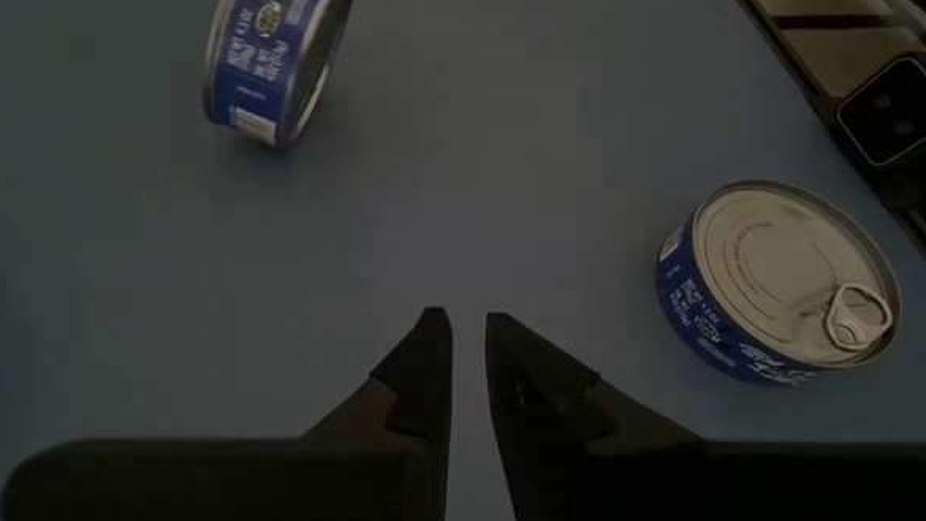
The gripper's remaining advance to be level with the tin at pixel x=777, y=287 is 9.3 centimetres.
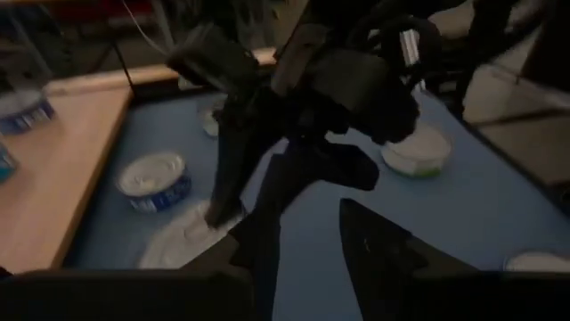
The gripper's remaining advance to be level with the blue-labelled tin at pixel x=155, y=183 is 21.6 centimetres.
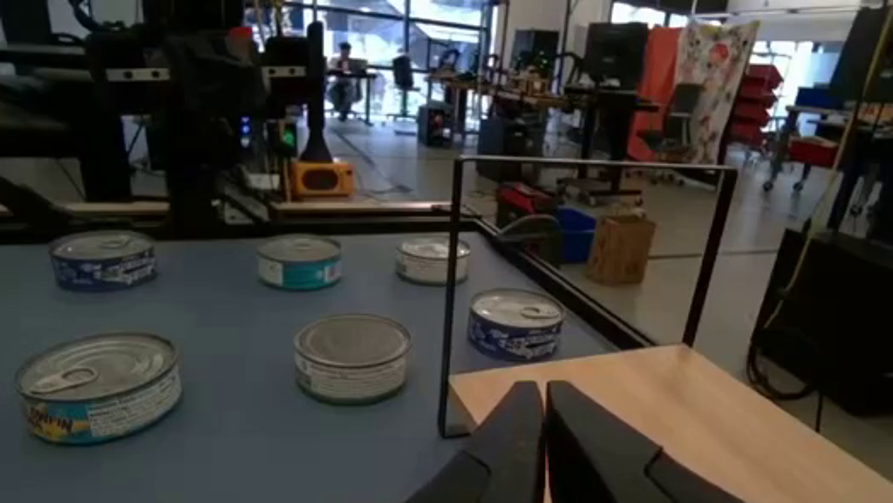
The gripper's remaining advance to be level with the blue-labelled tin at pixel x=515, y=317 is 34.7 centimetres.
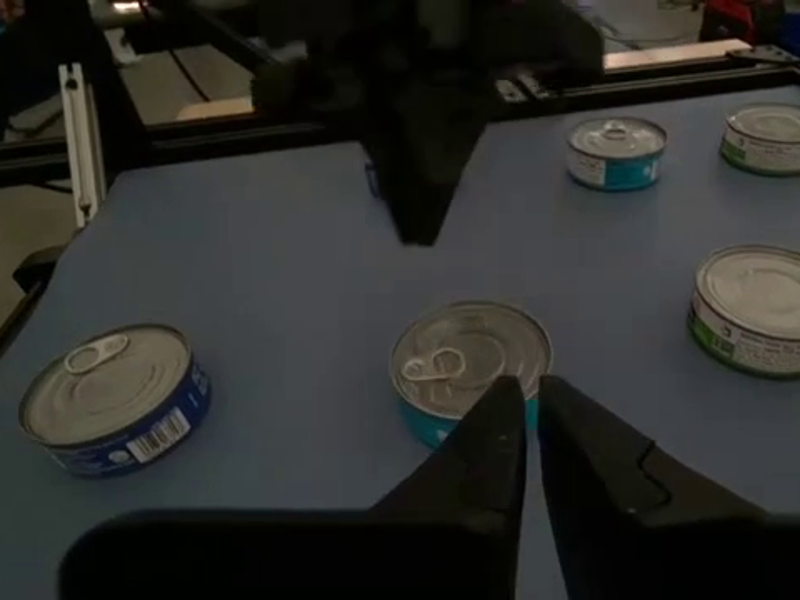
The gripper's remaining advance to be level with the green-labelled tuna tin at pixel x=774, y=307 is 18.3 centimetres.
